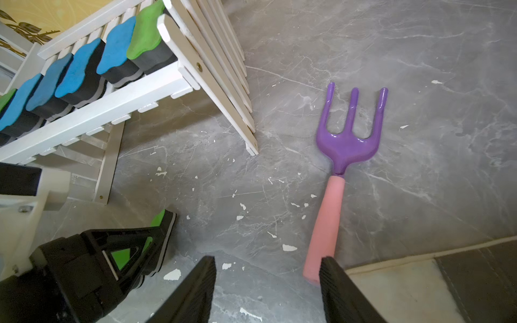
Query: How much reach is still needed along the approach axis to get level with the purple fork at pixel (348, 131)?
A: 2.8 inches
B: 6.1 inches
Result: B: 6.1 inches
Query: How much do the fingers need to go left or right to get in line with the purple fork at pixel (348, 131)?
A: 4.1 inches left
B: 4.1 inches right
Result: B: 4.1 inches right
Query: Looking at the wrist camera feed, what's the up/down separation between the purple fork at pixel (348, 131) and the gripper's pointing line?
Result: 0.8 inches up
